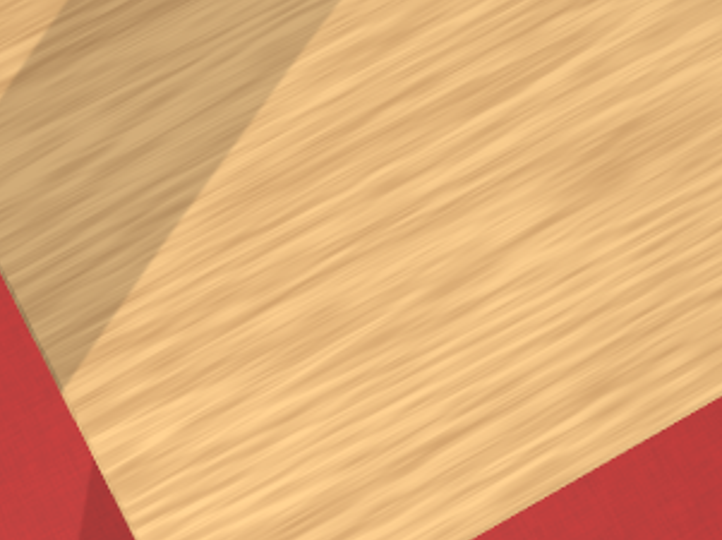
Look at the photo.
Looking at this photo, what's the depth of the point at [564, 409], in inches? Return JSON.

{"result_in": 15.5}

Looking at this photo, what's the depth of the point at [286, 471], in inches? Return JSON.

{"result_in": 15.4}

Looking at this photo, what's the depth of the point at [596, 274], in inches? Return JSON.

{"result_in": 15.7}

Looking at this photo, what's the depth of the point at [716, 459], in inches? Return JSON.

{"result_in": 51.6}

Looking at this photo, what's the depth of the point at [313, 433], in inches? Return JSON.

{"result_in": 15.5}

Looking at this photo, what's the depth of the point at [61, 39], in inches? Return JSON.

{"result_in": 16.1}

